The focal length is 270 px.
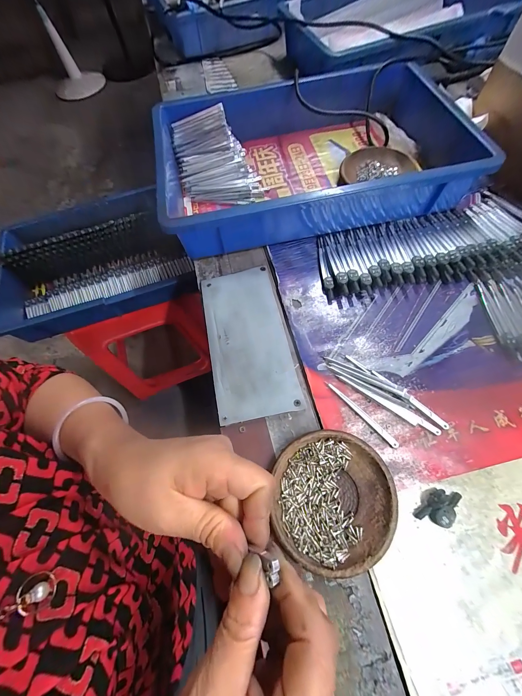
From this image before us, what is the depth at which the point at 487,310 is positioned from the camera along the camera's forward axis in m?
0.327

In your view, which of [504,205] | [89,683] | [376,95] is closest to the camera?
[89,683]

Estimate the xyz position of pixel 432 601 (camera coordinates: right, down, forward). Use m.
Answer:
(0.143, 0.211, 0.223)

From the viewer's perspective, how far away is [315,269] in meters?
0.374

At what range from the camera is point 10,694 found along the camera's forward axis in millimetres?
142

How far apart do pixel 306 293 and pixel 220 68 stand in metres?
0.666

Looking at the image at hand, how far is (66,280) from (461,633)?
776 millimetres

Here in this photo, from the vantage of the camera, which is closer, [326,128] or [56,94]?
[326,128]

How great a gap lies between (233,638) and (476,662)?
0.223 meters

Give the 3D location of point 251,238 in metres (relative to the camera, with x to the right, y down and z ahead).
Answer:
(-0.013, -0.150, 0.367)

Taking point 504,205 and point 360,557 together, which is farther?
point 504,205

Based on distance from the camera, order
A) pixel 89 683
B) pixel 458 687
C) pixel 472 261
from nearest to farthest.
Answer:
pixel 89 683
pixel 458 687
pixel 472 261

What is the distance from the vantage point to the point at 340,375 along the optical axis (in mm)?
306

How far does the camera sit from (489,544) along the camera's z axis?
23.7cm

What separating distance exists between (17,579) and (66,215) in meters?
0.699

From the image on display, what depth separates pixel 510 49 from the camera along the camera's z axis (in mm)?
358

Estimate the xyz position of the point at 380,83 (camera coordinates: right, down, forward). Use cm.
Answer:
(20.5, -45.2, 45.7)

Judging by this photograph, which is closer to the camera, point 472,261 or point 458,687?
point 458,687

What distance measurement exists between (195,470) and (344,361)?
0.215m

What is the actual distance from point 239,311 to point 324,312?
0.110 metres

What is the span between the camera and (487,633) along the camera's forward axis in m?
0.213

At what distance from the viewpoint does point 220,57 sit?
645mm

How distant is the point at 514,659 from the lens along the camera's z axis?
20.7 cm
